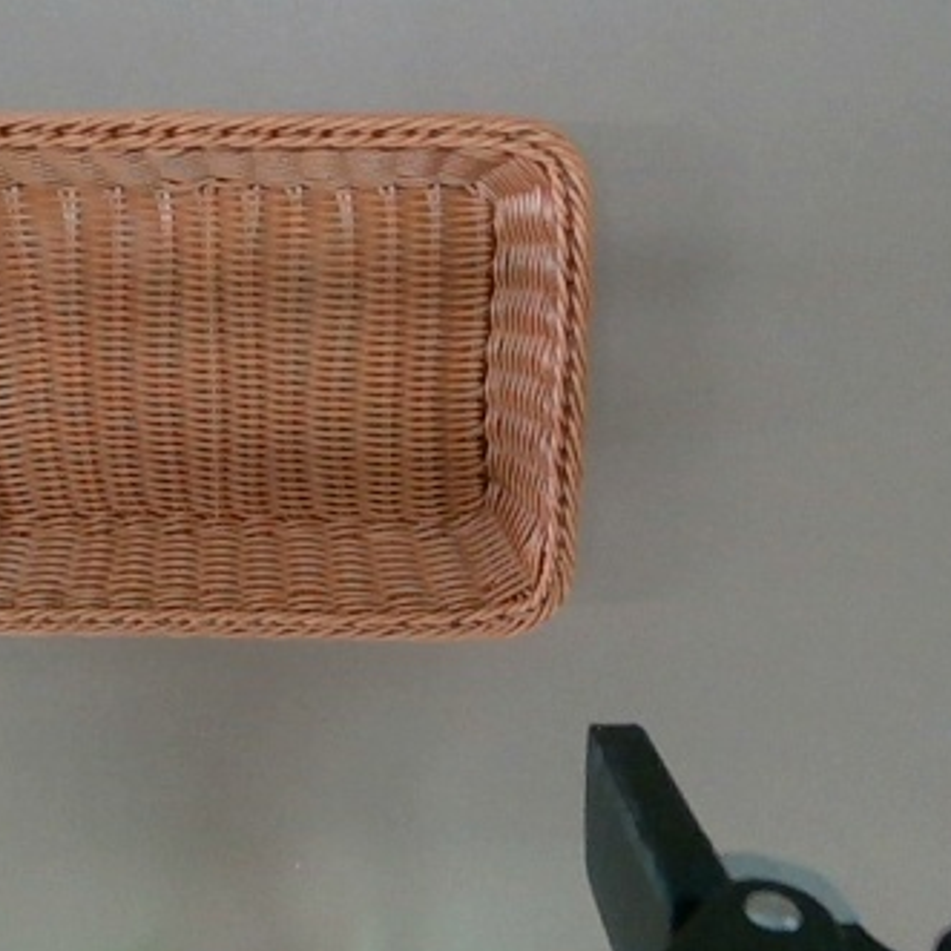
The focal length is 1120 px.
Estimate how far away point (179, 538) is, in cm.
56.7
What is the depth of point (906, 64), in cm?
51.2
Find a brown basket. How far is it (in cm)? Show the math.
Pixel: (237, 374)
Endpoints: (191, 116), (191, 633)
Apparent size = 633 - 116 = 517 px
Physical size ~ 23.7 cm
Distance from the camera = focal length * physical size / apparent size = 1120 * 23.7 / 517 = 51.3 cm
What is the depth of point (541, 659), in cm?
59.2
